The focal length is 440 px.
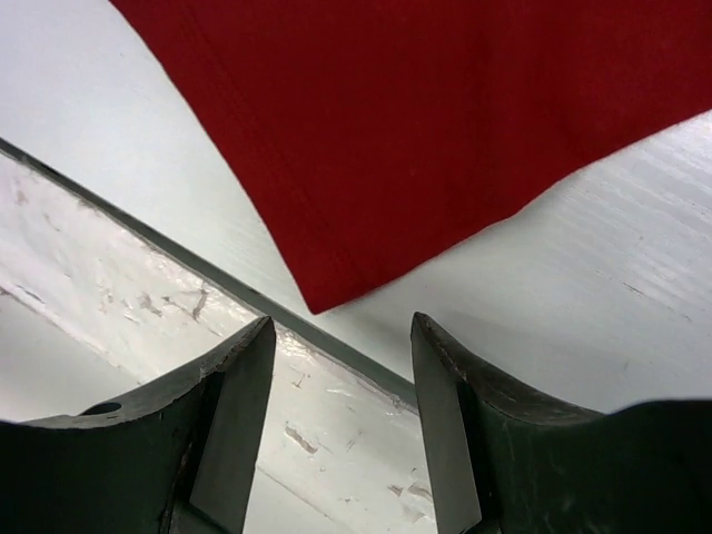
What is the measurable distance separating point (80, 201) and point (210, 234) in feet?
0.25

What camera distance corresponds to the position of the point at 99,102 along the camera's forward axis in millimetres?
186

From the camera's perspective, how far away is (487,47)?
0.408ft

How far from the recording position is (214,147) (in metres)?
0.17

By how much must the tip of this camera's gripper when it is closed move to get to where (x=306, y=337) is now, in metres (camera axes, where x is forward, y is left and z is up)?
(0.037, 0.017, -0.009)

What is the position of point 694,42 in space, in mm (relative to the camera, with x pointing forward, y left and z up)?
(106, -82, 55)

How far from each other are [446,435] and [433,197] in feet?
0.26

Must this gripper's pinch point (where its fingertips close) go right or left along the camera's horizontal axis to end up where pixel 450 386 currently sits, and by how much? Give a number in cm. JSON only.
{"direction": "right", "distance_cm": 2.3}

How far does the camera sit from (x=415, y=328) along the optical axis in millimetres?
138

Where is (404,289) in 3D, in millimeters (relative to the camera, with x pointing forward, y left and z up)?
(162, -17, -7)

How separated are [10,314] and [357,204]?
9.77 inches

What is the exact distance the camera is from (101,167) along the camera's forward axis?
0.647ft

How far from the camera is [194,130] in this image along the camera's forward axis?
173mm

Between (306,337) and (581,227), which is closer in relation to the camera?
(581,227)

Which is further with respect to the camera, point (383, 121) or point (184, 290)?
point (184, 290)

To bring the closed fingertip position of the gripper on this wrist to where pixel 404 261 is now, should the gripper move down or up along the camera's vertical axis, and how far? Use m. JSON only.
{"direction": "up", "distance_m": 0.022}

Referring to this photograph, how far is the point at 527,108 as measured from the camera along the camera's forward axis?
125mm

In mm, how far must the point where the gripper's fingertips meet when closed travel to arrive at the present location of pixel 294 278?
37

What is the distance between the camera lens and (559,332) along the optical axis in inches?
5.76

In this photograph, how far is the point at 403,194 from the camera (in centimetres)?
14.9

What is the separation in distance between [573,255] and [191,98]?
14.7cm

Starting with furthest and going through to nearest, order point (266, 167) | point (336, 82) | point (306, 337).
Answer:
point (306, 337) → point (266, 167) → point (336, 82)

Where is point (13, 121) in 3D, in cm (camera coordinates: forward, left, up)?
(20.8, 16.5, 7.1)

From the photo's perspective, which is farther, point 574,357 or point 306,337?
point 306,337

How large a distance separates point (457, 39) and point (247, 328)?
10.5 cm

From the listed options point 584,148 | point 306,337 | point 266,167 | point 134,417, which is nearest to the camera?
point 134,417

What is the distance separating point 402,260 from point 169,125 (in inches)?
4.27
